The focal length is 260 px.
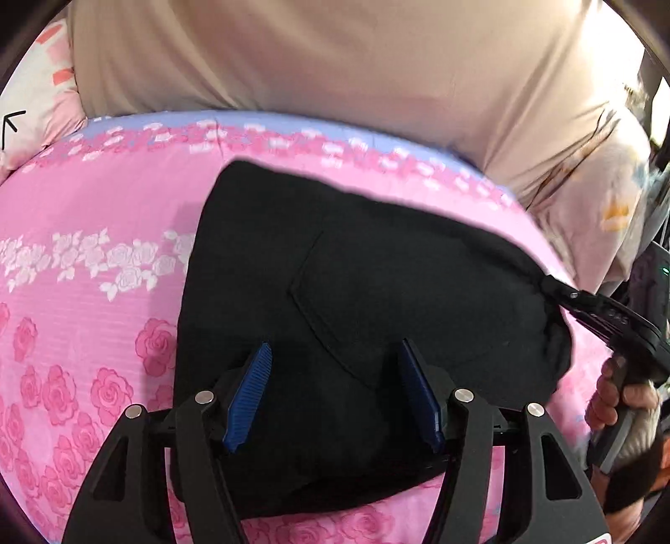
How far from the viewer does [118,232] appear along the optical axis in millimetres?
164

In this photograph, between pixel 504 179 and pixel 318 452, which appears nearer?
pixel 318 452

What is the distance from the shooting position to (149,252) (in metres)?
0.165

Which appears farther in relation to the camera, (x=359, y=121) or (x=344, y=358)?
(x=359, y=121)

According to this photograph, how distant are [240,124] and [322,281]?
0.380 meters

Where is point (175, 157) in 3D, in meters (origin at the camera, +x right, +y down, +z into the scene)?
(-0.207, -0.158, 0.260)

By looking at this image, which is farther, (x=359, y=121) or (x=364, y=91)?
(x=359, y=121)

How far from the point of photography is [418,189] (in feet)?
1.252

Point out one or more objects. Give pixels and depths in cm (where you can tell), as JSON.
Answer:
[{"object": "pink rose bedsheet", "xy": [84, 260]}, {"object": "folded black pants", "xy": [356, 293], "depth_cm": 15.2}]

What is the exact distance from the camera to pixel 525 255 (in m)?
0.218

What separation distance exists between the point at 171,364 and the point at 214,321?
44 millimetres

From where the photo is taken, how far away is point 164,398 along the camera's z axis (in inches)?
4.32

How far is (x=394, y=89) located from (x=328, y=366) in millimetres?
492

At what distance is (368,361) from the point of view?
0.131m

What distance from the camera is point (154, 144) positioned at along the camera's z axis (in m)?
0.270

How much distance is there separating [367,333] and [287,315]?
4.4 centimetres

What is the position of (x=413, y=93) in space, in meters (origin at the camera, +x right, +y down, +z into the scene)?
(0.150, -0.360, 0.390)

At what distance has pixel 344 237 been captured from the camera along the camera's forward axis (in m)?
0.176
